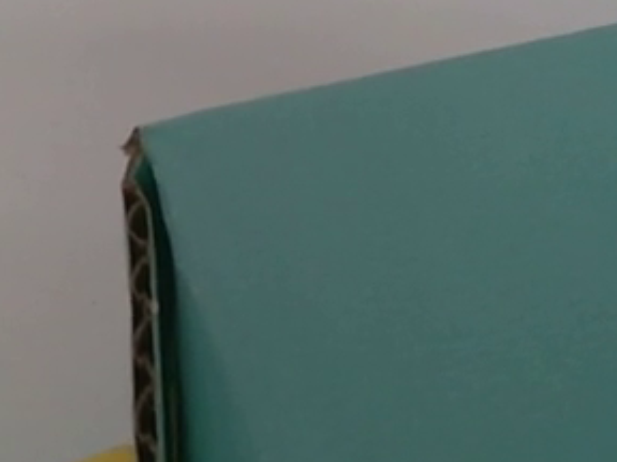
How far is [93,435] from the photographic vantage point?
227mm

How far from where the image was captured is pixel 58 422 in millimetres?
225

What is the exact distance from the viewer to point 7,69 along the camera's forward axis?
27.9 centimetres

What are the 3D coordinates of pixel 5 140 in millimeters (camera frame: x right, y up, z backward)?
(-99, 30, -264)

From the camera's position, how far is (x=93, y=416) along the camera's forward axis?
9.03 inches

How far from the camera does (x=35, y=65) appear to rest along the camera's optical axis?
28.3 centimetres

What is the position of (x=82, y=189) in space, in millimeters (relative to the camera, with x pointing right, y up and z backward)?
(-73, 13, -264)

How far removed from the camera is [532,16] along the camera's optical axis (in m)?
0.371

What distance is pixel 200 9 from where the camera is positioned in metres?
0.320

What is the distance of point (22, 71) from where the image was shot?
11.05 inches

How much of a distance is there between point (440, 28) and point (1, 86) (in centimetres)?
17.9

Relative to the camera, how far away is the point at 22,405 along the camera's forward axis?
22.5cm

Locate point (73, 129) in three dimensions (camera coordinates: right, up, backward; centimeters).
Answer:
(-7.9, 3.4, -27.5)
